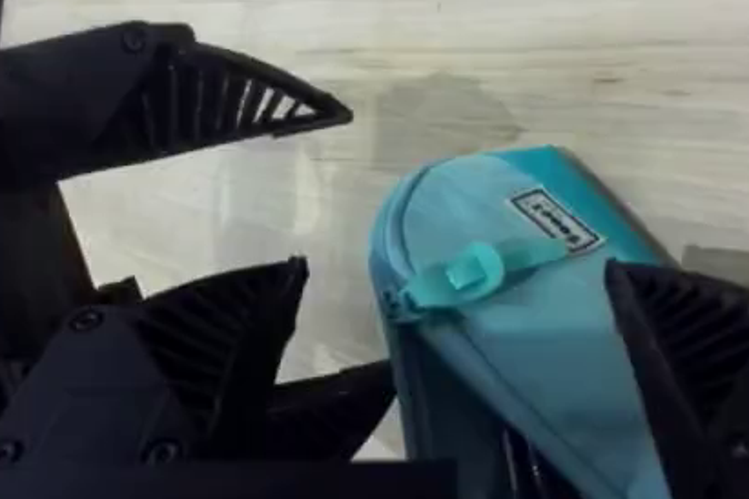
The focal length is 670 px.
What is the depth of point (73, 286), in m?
0.22
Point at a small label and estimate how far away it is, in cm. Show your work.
Pixel: (536, 204)
Endpoints: (523, 193), (590, 248)
Span in pixels = sqrt((590 - 523)^2 + (248 - 193)^2) = 87 px
Physical span ≈ 3.3 cm
Depth = focal length * physical span / span in pixels = 670 * 3.3 / 87 = 25.4 cm
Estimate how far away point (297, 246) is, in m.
0.39
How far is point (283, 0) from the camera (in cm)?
40.6
